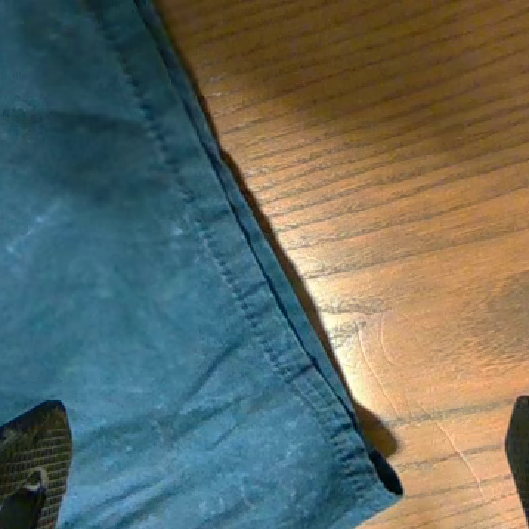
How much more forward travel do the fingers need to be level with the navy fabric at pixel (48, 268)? 0.078 metres
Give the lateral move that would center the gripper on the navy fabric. 0.083 metres left
